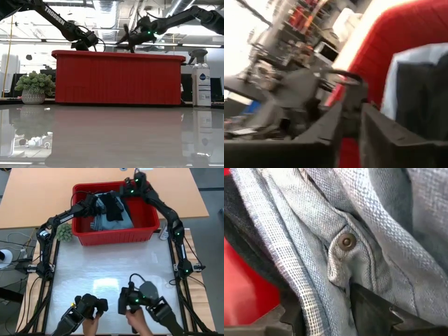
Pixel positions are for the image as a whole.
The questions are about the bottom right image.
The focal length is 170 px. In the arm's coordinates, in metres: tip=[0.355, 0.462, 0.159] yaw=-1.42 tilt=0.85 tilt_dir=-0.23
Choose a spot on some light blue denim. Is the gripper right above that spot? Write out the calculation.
Light blue denim: at (326, 320)
Where the gripper would land: (331, 291)
Gap right in the picture ≈ -0.011 m
Gap up in the picture ≈ -0.020 m
Picture right, in the arm's axes = (cos(yaw), sin(yaw)) = (cos(-1.42), sin(-1.42)) = (0.150, -0.989)
Picture up, in the arm's axes = (-sin(yaw), cos(yaw)) = (0.989, 0.150)
Move = gap right * picture right + gap up * picture up = -0.011 * (0.150, -0.989) + (-0.020) * (0.989, 0.150) = (-0.021, 0.008) m
Target = tip + move = (0.355, 0.462) + (-0.021, 0.008) = (0.334, 0.470) m
Length of the move = sqrt((-0.021)^2 + 0.008^2) = 0.022 m
Lined up (within 0.02 m)? 0.022 >= 0.02, so no
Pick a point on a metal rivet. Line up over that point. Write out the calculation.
Metal rivet: at (345, 241)
Where the gripper would land: (331, 291)
Gap right in the picture ≈ -0.004 m
Gap up in the picture ≈ 0.021 m
Picture right, in the arm's axes = (cos(yaw), sin(yaw)) = (cos(-1.42), sin(-1.42)) = (0.150, -0.989)
Picture up, in the arm's axes = (-sin(yaw), cos(yaw)) = (0.989, 0.150)
Move = gap right * picture right + gap up * picture up = -0.004 * (0.150, -0.989) + 0.021 * (0.989, 0.150) = (0.020, 0.007) m
Target = tip + move = (0.355, 0.462) + (0.020, 0.007) = (0.375, 0.469) m
Length of the move = sqrt(0.020^2 + 0.007^2) = 0.021 m
Lined up to begin with (within 0.02 m)? 0.021 >= 0.02, so no
